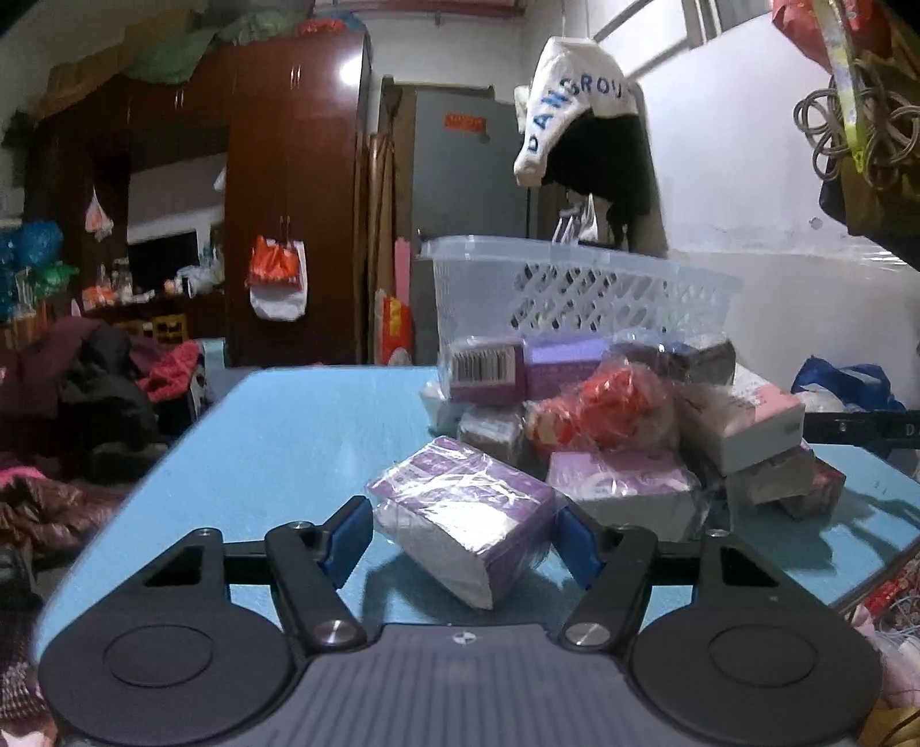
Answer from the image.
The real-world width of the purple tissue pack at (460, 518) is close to 6 centimeters.
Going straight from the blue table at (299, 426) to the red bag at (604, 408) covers 21 centimeters.
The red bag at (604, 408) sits 19 centimeters from the camera.
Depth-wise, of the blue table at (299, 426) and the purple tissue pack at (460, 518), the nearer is the purple tissue pack.
